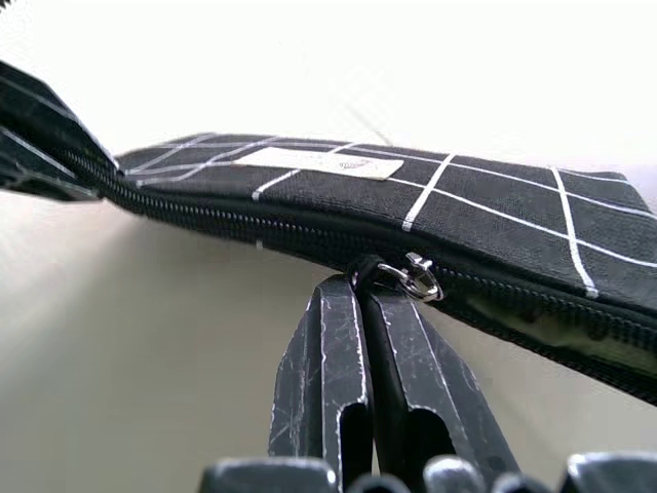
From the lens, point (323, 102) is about 27.4 cm away.
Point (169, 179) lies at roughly 12.9 cm from the camera.
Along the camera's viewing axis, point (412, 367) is 6.3 cm out.
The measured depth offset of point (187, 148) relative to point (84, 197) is 2.7 cm.
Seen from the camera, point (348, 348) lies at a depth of 6.5 cm.
